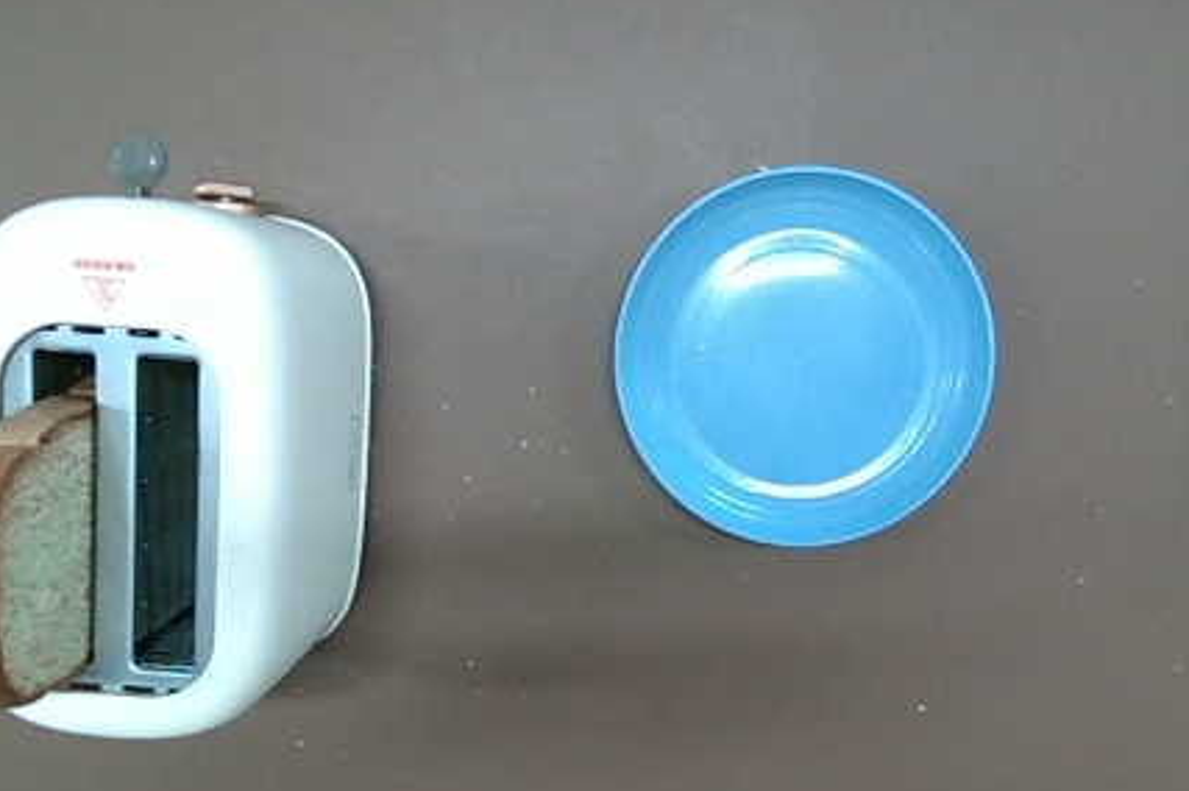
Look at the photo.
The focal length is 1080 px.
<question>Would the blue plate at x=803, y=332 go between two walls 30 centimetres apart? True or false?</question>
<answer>True</answer>
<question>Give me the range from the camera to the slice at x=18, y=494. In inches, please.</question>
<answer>14.7 inches or so.</answer>
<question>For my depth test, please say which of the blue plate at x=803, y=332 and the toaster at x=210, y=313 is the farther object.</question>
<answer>The blue plate, it's more distant.</answer>
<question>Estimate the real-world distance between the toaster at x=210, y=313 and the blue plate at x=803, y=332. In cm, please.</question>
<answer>30.1 centimetres</answer>
